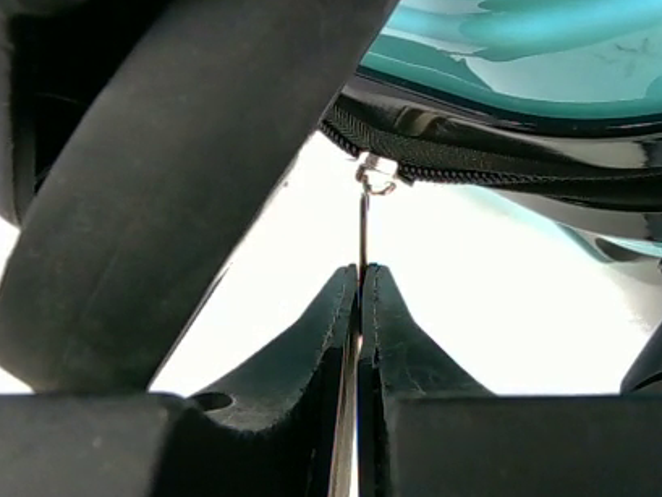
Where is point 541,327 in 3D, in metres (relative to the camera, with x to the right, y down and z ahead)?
(0.076, 0.029, 0.228)

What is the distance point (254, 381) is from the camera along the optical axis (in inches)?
3.42

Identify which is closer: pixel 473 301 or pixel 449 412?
pixel 449 412

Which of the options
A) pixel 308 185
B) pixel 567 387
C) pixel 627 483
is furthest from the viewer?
pixel 308 185

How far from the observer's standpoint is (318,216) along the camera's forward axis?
338 mm

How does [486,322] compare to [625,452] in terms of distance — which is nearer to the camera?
[625,452]

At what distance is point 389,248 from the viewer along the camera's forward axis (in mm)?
295

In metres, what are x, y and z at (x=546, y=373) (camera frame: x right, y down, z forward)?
(0.075, 0.044, 0.222)

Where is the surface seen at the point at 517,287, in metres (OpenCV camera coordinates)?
(0.071, 0.015, 0.241)

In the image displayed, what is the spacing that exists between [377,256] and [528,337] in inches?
3.50

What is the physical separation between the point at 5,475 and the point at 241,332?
1.027ft

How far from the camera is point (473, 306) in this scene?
25.2 cm

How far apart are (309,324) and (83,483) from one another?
0.255 ft

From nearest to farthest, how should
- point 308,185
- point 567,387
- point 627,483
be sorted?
point 627,483, point 567,387, point 308,185

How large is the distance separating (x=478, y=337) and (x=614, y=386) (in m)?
0.056

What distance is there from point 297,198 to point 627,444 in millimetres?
328

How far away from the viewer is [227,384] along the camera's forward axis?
0.291 ft

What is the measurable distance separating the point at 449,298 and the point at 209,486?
22.8 cm

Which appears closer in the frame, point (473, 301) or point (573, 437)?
point (573, 437)

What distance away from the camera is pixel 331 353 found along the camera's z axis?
0.096 metres

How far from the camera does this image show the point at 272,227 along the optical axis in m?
0.360

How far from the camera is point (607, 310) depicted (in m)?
0.213

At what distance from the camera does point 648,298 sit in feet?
0.673
